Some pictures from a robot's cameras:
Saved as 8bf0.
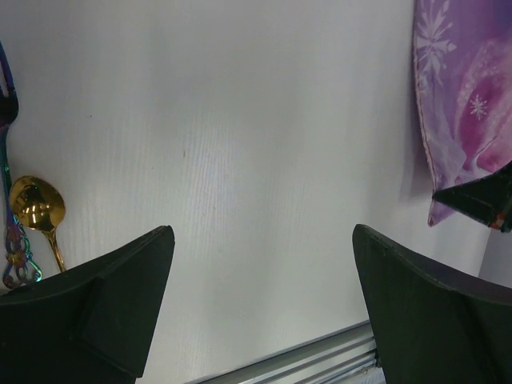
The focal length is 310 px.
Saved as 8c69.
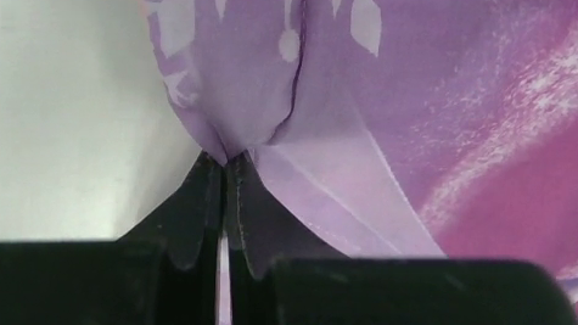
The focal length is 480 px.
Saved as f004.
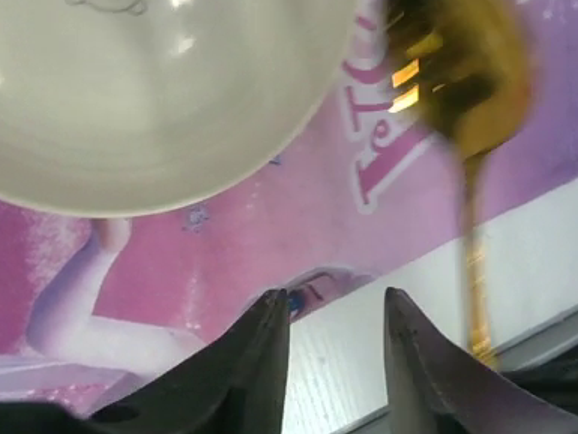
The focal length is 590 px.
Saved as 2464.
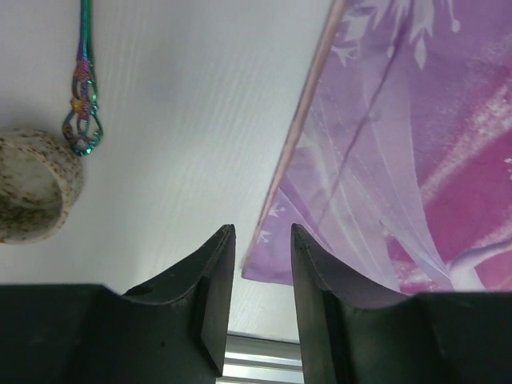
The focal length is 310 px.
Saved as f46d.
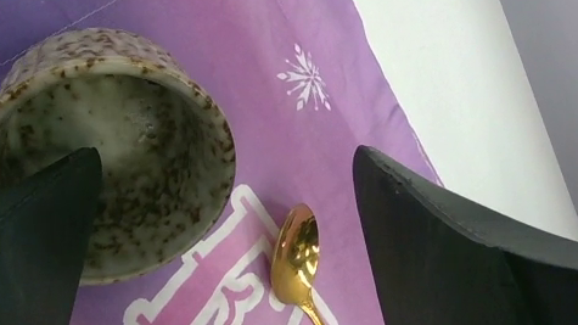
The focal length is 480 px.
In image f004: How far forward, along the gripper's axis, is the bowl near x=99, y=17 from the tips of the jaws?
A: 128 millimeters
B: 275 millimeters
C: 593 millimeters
A
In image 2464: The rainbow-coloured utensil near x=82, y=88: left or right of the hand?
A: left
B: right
A
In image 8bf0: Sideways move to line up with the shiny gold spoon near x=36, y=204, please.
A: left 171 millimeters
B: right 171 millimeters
A
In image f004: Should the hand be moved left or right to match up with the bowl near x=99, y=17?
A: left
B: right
A
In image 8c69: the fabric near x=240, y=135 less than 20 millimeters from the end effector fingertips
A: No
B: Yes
B
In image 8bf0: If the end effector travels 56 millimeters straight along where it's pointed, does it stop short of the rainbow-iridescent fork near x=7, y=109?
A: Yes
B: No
A
